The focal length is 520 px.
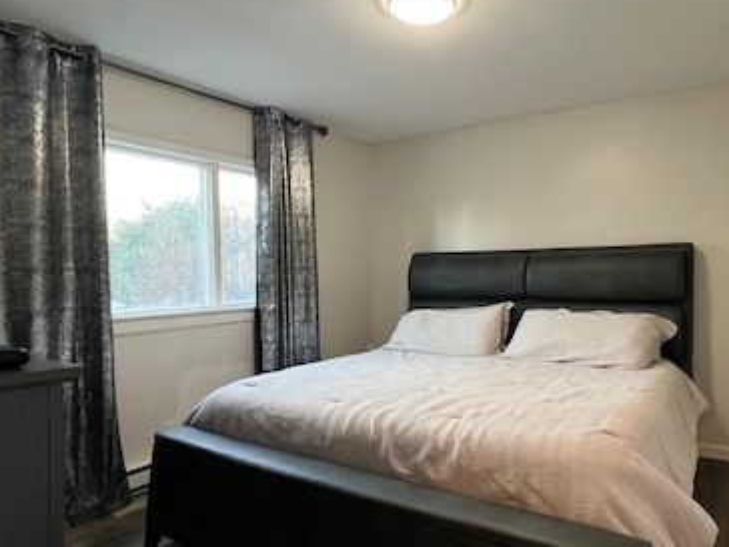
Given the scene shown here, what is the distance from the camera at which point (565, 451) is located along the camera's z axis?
4.69 ft

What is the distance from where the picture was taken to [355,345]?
14.7ft

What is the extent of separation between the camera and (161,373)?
3.22 m

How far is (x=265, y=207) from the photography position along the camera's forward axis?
3664 millimetres

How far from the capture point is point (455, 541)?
1395 mm

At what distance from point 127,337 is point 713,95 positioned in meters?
3.73

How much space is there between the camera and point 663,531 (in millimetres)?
1348

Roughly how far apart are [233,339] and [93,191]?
1.24 metres

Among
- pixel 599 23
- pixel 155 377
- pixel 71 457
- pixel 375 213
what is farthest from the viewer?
pixel 375 213

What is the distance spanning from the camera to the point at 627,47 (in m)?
2.49

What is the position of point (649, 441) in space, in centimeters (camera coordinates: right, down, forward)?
(96, 57, 161)

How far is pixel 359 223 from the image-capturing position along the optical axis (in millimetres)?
4560

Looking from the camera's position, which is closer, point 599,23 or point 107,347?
point 599,23

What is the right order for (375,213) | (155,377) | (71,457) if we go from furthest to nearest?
(375,213)
(155,377)
(71,457)

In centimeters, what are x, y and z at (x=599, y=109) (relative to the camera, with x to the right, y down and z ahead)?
(161, -111, 336)

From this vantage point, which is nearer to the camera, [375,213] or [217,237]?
[217,237]

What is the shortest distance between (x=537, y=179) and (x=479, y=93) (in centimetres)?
79

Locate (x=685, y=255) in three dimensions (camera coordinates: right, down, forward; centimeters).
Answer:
(195, -11, 290)

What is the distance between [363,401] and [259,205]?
6.69ft

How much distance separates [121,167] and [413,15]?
1.90m

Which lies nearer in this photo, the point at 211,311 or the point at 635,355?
the point at 635,355

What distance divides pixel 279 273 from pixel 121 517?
167 centimetres

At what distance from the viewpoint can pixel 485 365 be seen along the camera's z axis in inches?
109
